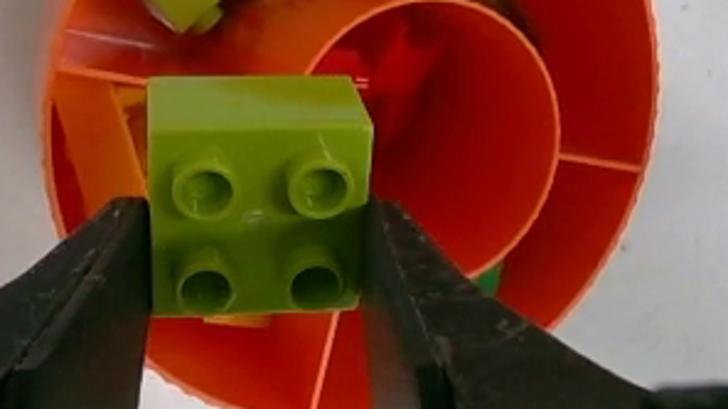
Question: Would you say the lime brick or the orange dish is farther from the camera?
Answer: orange dish

